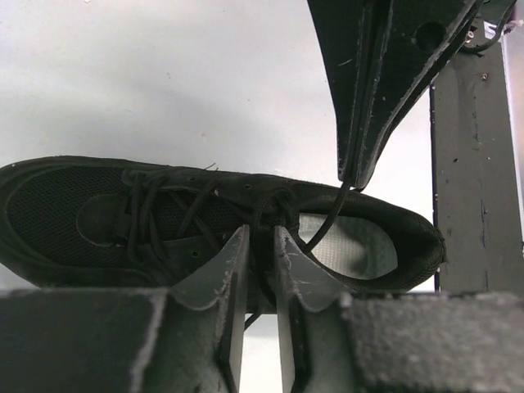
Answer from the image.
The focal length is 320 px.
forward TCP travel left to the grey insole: 4 centimetres.
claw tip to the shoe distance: 9 centimetres.
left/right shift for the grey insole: Right: 7 centimetres.
